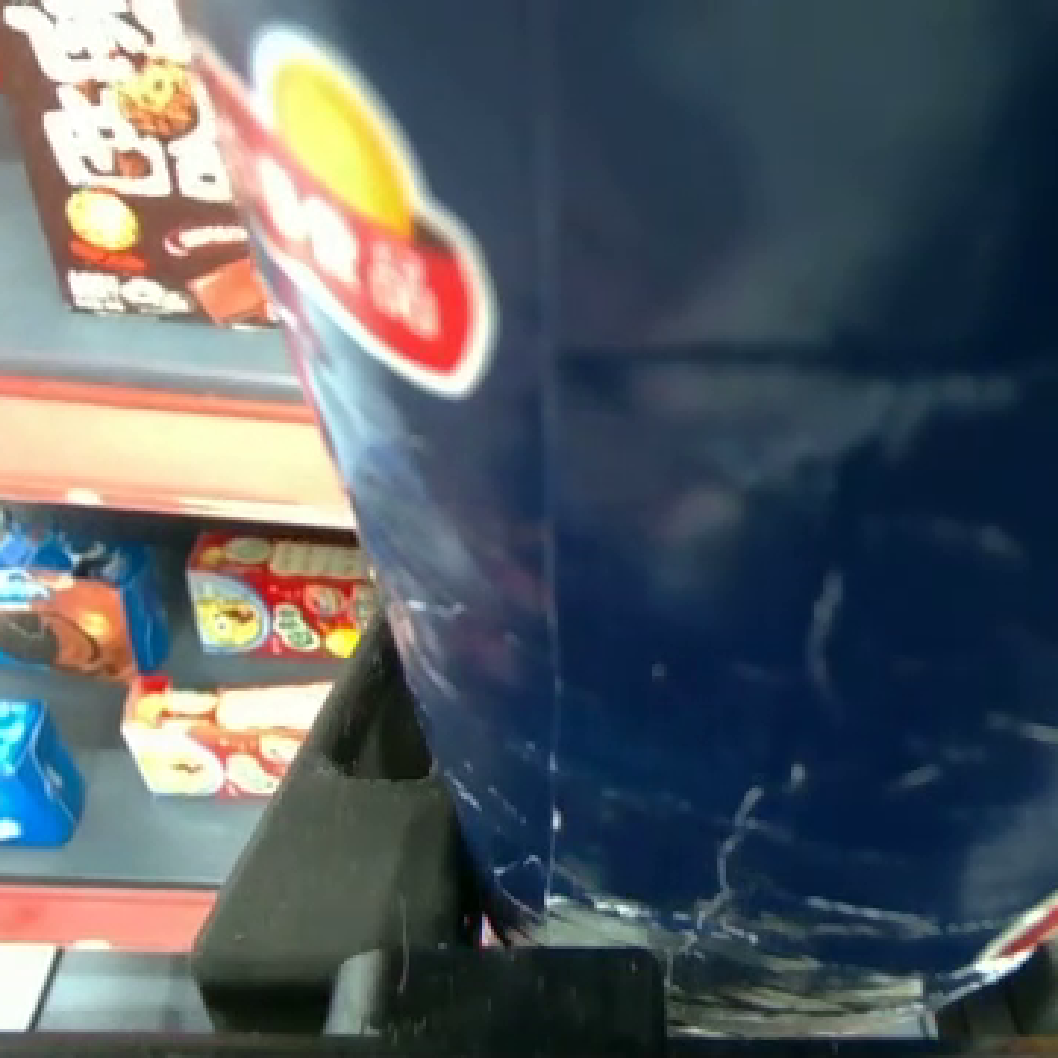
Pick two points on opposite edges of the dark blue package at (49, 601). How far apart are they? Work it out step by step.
True size ≈ 9.7 cm
Opposite edges: (40, 665), (59, 532)
Apparent size = √((59 - 40)² + (665 - 532)²) = 134 px
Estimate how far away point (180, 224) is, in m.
0.31
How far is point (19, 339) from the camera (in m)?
0.32
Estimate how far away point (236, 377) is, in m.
0.32
